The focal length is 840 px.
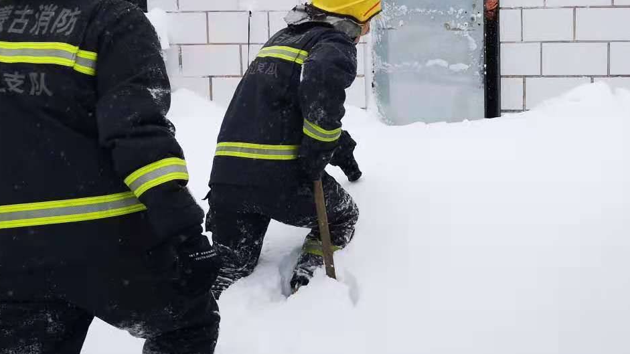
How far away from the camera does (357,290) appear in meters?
3.57

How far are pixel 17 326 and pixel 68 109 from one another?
568 millimetres

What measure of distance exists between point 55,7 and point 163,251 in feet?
2.32

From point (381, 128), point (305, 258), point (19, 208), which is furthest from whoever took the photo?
point (381, 128)

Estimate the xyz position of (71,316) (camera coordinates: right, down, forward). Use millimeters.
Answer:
(-631, 361, 2349)

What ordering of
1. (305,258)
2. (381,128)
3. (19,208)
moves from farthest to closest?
(381,128)
(305,258)
(19,208)

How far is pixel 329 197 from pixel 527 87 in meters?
3.02

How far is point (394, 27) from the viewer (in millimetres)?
6492

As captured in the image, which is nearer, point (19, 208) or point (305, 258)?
point (19, 208)

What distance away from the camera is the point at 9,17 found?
231 centimetres

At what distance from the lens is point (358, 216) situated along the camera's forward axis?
393 cm

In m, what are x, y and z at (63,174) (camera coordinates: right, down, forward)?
(-0.64, -0.01, 2.28)

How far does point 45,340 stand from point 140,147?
22.6 inches

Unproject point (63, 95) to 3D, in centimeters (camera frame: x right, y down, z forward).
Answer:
(-64, -21, 225)

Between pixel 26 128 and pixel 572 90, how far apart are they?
470 centimetres

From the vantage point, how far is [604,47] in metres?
5.98

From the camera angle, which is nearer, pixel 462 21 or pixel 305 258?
pixel 305 258

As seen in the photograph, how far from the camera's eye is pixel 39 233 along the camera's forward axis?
7.41 feet

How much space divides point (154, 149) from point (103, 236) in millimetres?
278

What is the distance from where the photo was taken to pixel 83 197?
2.28 metres

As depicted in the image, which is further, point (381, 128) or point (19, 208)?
point (381, 128)

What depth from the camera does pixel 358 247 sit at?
12.7ft

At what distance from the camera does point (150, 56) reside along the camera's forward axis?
7.50ft
